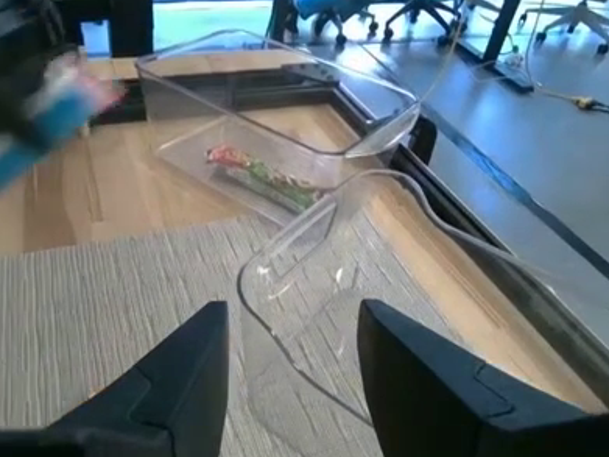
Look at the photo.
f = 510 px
### Find the depth of the point at x=352, y=162.
(a) 39.2 centimetres
(b) 16.0 centimetres
(c) 25.0 centimetres
(d) 10.2 centimetres
(a)

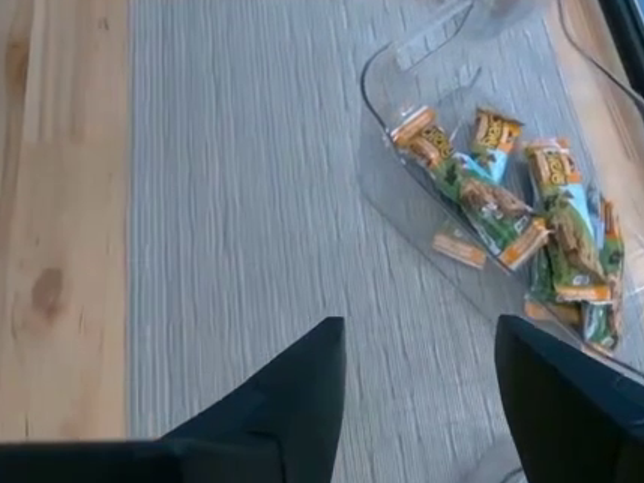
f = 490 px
### Find the depth of the point at x=602, y=254.
(a) 118.7 centimetres
(b) 17.3 centimetres
(c) 32.9 centimetres
(d) 62.4 centimetres
(c)

